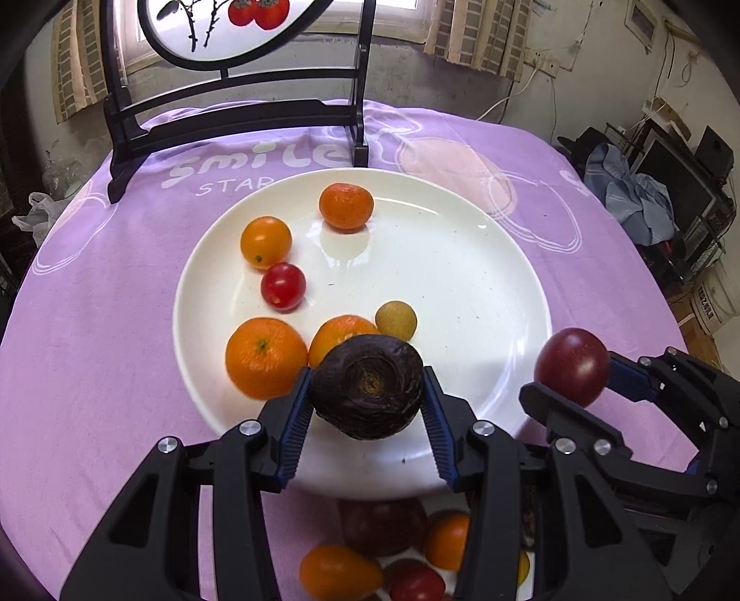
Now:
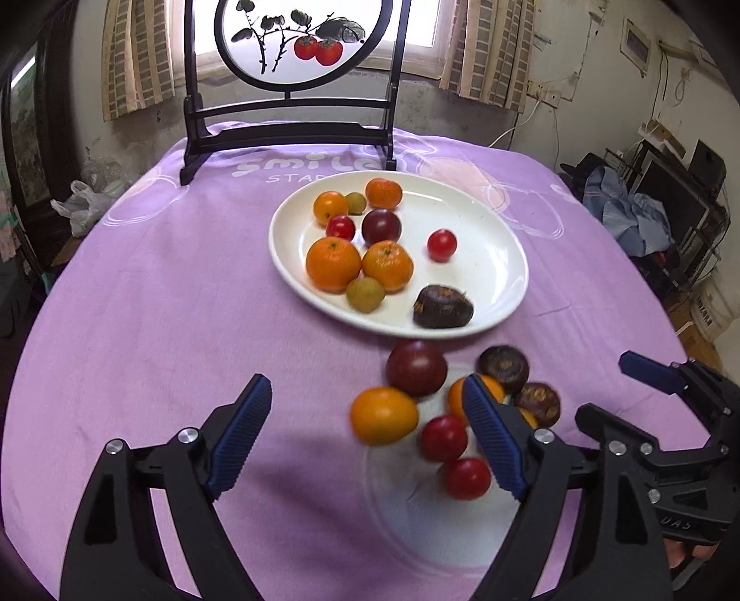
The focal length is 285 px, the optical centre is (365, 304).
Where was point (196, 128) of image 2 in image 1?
[123, 129]
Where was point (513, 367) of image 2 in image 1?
hidden
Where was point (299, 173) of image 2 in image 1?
[238, 177]
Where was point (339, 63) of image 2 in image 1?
[285, 24]
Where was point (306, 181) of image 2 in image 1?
[245, 191]
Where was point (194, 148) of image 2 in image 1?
[123, 154]
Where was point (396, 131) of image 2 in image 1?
[370, 104]
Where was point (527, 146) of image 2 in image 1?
[523, 117]
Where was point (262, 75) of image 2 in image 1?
[192, 53]
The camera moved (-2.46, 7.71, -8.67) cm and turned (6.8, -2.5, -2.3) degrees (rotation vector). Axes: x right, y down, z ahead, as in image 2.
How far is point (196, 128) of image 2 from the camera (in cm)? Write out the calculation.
In image 1: (123, 129)
Lens distortion: too large to triangulate
Depth ≈ 35.8 cm
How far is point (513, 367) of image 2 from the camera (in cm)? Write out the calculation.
In image 1: hidden, so can't triangulate
Depth ≈ 19.0 cm
